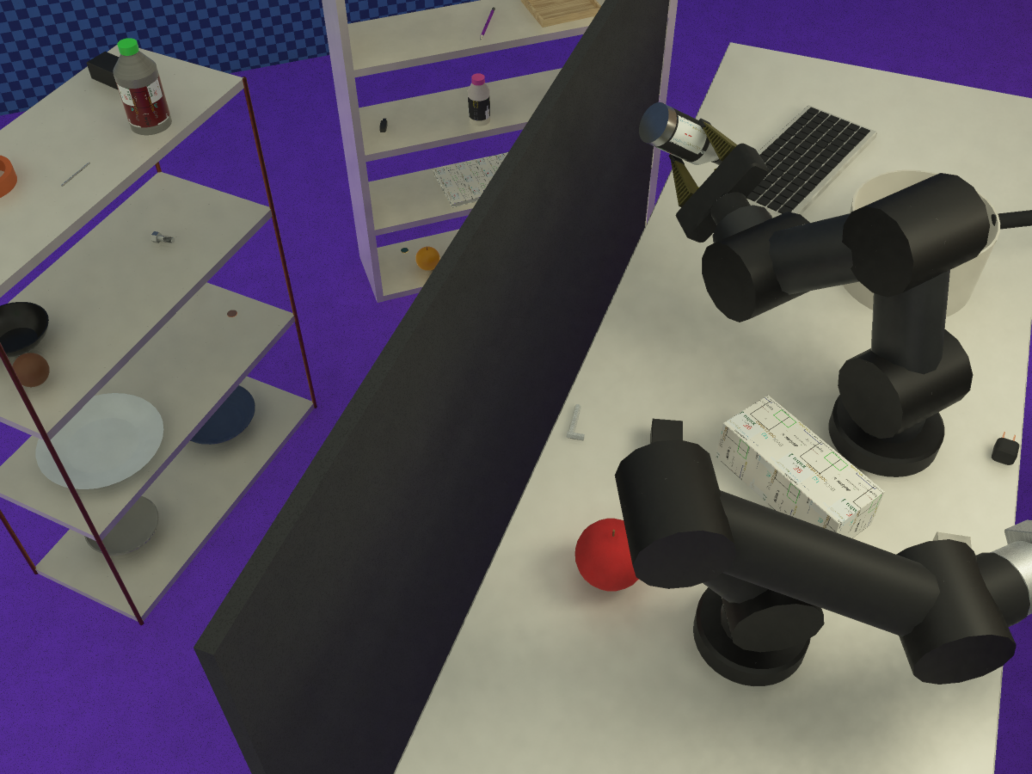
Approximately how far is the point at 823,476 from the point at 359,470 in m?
0.538

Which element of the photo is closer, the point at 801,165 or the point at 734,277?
the point at 734,277

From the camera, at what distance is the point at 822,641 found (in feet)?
3.910

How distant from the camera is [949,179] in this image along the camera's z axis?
1.180 m

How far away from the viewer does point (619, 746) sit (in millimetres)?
1113

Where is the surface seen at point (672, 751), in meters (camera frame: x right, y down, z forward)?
(0.160, 0.374, 1.109)

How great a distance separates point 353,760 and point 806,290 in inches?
32.31

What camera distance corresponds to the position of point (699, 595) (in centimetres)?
123.2

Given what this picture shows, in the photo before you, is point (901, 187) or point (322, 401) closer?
point (901, 187)

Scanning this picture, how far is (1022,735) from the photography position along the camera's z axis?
78.76 inches

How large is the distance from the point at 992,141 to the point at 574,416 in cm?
94.7

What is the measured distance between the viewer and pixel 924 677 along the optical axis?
3.343ft

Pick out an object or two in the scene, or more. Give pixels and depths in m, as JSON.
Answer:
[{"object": "box", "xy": [797, 469], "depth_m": 1.266}, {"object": "charger", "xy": [1005, 451], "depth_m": 1.338}]

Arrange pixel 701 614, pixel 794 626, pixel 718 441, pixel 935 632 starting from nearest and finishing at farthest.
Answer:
pixel 935 632, pixel 794 626, pixel 701 614, pixel 718 441

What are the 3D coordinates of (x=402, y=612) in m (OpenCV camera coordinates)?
(-0.149, 0.297, 1.423)

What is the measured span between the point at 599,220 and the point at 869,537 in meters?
0.863

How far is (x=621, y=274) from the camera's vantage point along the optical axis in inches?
90.63

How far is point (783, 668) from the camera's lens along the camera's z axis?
1.135 metres
